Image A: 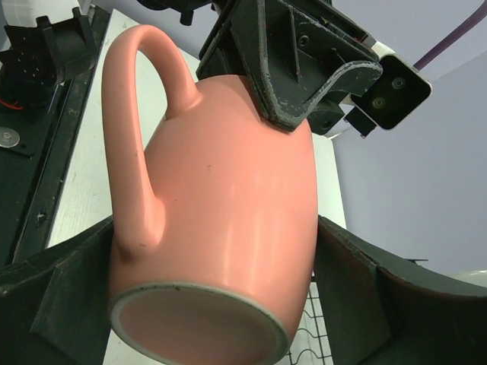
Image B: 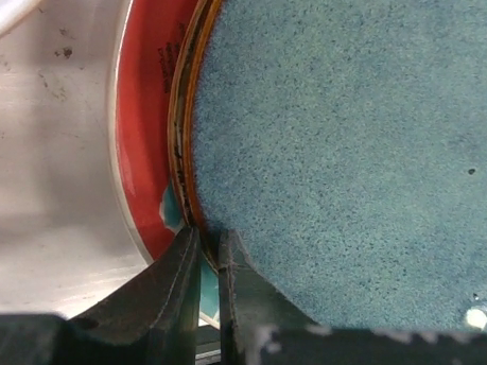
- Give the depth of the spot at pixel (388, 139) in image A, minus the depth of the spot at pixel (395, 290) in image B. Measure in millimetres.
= 705
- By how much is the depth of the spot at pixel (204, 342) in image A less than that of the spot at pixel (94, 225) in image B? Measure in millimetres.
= 56
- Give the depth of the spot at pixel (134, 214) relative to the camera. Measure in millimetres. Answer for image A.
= 89
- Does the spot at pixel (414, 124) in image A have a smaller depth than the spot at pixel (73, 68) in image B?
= No
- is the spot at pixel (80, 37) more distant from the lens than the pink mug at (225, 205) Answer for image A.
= Yes
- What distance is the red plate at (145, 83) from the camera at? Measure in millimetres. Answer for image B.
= 120
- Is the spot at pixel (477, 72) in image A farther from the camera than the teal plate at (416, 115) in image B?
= Yes
